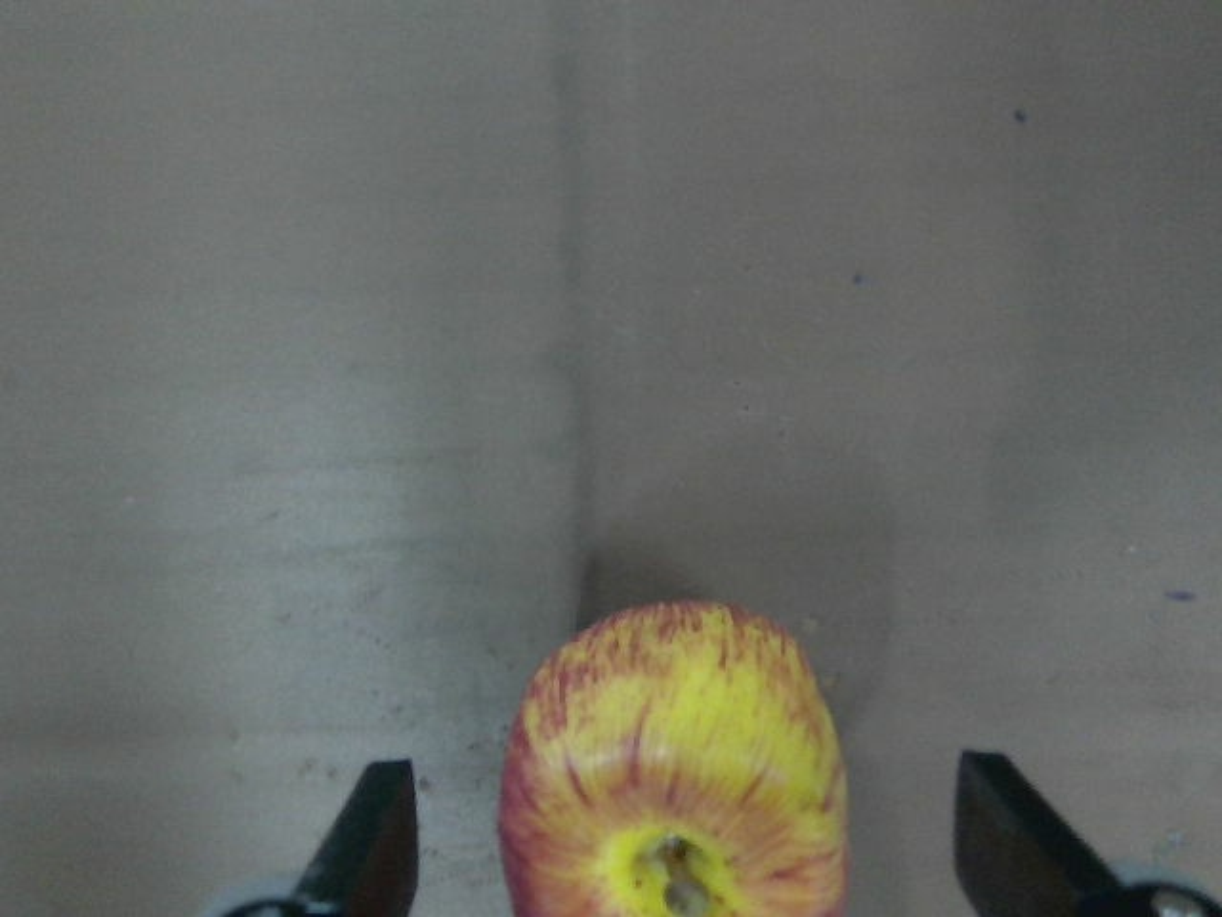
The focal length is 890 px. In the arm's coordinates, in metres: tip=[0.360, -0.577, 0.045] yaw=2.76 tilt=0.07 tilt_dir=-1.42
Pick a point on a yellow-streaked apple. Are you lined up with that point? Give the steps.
Yellow-streaked apple: at (673, 782)
Going straight down, the gripper lands at: (680, 780)
Offset right in the image ~ -0.001 m
Offset up in the image ~ 0.008 m
Image right, in the arm's axes = (cos(yaw), sin(yaw)) = (cos(2.76), sin(2.76)) = (-0.928, 0.372)
Image up, in the arm's axes = (-sin(yaw), cos(yaw)) = (-0.372, -0.928)
Move = offset right * image right + offset up * image up = -0.001 * (-0.928, 0.372) + 0.008 * (-0.372, -0.928) = (-0.002, -0.008) m
Target = tip + move = (0.360, -0.577) + (-0.002, -0.008) = (0.358, -0.585) m
Distance to move = sqrt((-0.002)**2 + (-0.008)**2) = 0.008 m
Lined up (within 0.02 m)? 0.008 < 0.02, so yes
